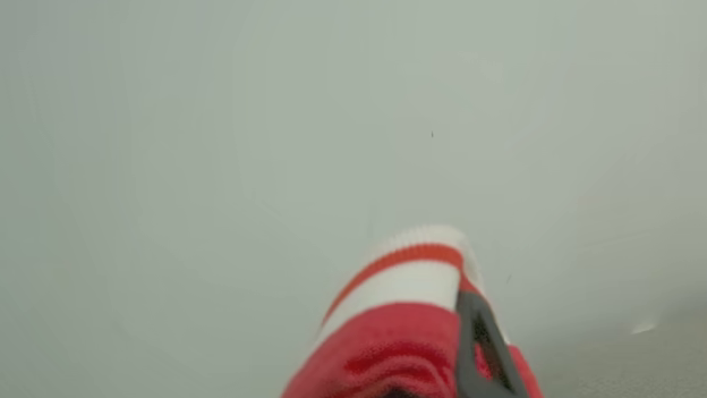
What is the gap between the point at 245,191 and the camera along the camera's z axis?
692 millimetres

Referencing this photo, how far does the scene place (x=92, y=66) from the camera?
605 mm

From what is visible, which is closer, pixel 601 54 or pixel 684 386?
pixel 684 386

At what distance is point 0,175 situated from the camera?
0.594 metres

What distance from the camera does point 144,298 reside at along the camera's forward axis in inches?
26.60

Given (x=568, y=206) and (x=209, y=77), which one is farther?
(x=568, y=206)

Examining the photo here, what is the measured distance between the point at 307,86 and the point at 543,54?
14.17 inches

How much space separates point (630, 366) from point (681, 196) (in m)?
0.499

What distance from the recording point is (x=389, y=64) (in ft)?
2.380

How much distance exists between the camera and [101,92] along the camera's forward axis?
61.3 centimetres

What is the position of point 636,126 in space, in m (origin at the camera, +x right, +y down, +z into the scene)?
(0.491, -0.129, 0.922)

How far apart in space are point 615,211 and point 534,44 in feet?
1.183

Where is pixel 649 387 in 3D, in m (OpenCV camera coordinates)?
(0.370, 0.234, 0.626)

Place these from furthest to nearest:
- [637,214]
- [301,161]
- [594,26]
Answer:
[637,214] → [594,26] → [301,161]

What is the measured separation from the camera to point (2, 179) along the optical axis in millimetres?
597

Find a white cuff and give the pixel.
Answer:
[401, 270]

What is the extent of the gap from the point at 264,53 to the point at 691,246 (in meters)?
0.946

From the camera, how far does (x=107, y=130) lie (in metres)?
0.623
